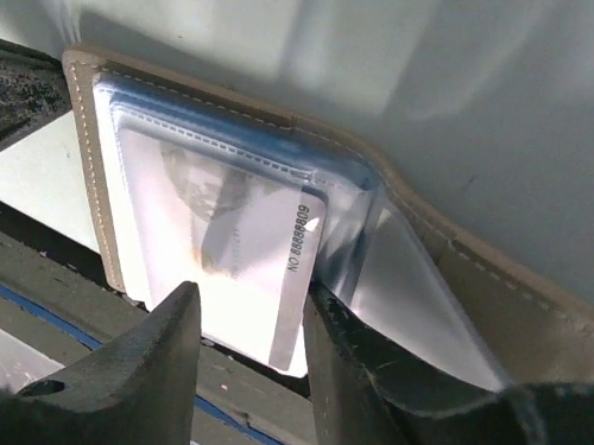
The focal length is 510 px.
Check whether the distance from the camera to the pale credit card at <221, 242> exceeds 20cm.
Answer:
no
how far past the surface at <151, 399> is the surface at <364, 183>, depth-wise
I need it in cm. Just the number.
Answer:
3.2
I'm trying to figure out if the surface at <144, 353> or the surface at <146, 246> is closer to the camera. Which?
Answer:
surface at <144, 353>
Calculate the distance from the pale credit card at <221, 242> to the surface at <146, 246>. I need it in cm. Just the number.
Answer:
2.8
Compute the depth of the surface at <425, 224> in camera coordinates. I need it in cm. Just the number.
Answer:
11.4
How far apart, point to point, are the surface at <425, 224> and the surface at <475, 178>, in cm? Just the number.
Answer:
1.4
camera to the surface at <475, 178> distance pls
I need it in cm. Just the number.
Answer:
10.7
